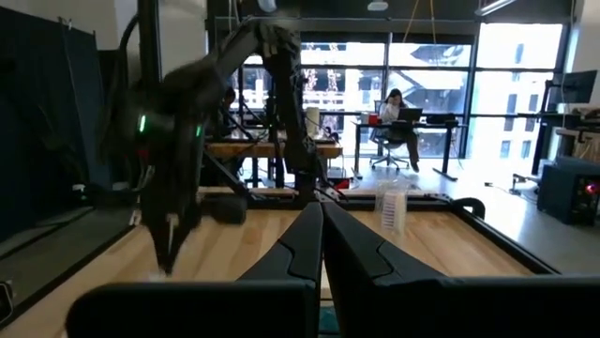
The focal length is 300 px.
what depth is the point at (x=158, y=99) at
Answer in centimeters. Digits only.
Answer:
38.0
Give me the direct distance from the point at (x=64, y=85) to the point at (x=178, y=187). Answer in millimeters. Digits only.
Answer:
3427
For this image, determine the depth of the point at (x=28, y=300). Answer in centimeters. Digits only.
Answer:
40.3
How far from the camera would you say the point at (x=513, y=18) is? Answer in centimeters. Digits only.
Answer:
391.1
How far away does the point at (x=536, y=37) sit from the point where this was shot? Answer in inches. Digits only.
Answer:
156.1
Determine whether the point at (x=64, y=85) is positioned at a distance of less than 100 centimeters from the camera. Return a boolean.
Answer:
false
